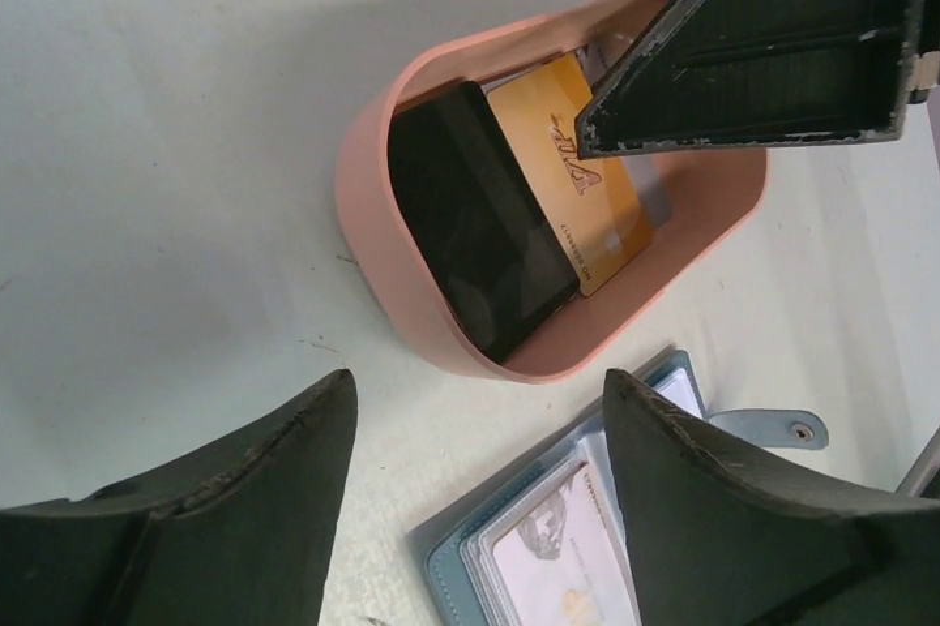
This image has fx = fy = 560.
<question>The pale VIP card near [556, 554] is how far from the camera? Tell me briefly.</question>
<answer>Looks like 0.202 m.</answer>
<question>I need to line up with the pale VIP card near [556, 554]. How far sideways? Answer in a sentence.</question>
<answer>My estimate is 0.027 m to the right.</answer>
